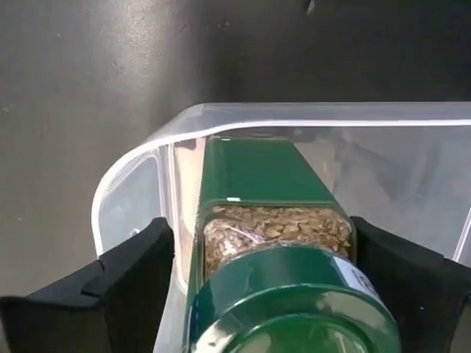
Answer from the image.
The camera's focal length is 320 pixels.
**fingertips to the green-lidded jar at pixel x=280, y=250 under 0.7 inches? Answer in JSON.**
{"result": false}

